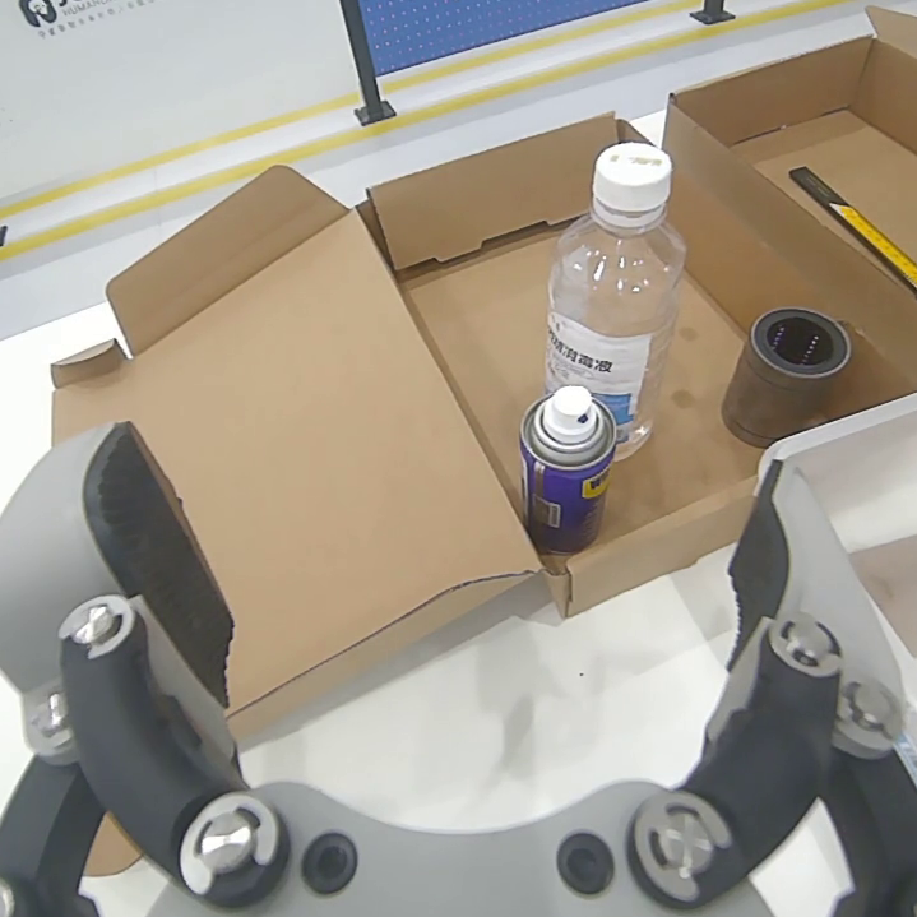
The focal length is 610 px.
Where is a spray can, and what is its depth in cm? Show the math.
Location: (565, 484)
Edges: (522, 471), (610, 471)
Size in pixels = 610 - 522 = 88 px
Physical size ≈ 4.0 cm
Depth = focal length × physical size / size in pixels = 610 × 4.0 / 88 = 27.7 cm
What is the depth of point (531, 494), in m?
0.303
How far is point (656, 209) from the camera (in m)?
0.246
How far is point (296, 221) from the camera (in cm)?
43.8
